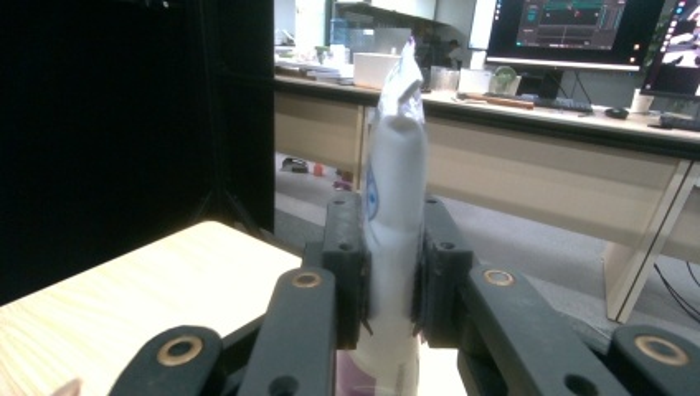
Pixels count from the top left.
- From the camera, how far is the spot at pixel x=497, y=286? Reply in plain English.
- Roughly 0.07m.
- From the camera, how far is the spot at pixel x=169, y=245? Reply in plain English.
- Roughly 0.56m.
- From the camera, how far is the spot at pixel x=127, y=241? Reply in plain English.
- Roughly 1.33m.
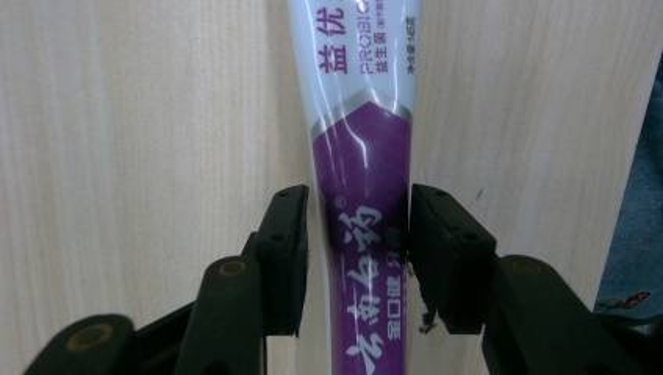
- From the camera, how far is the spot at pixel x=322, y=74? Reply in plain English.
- Roughly 0.08m.
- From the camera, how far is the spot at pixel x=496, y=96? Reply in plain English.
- Roughly 0.12m.
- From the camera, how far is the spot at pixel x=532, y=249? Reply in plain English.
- Roughly 0.14m.
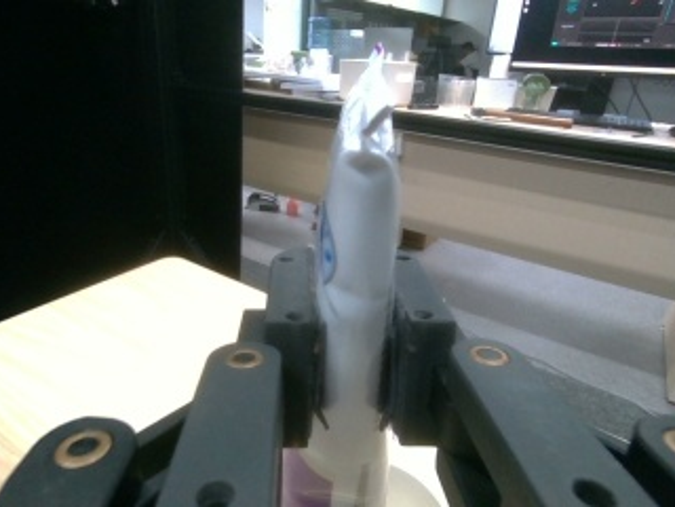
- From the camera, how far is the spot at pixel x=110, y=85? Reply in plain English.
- Roughly 1.30m.
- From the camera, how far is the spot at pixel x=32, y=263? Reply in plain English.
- Roughly 1.24m.
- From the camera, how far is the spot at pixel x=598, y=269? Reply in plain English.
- Roughly 1.42m.
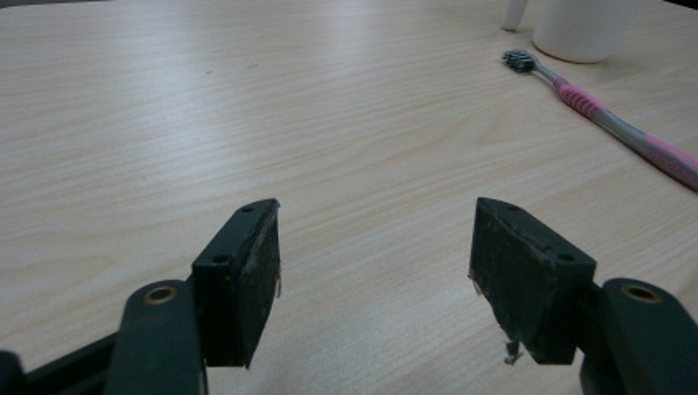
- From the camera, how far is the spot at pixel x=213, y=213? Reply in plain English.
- Roughly 0.16m.
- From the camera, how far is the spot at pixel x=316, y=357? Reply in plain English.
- Roughly 0.12m.
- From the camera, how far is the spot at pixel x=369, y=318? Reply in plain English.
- Roughly 0.13m.
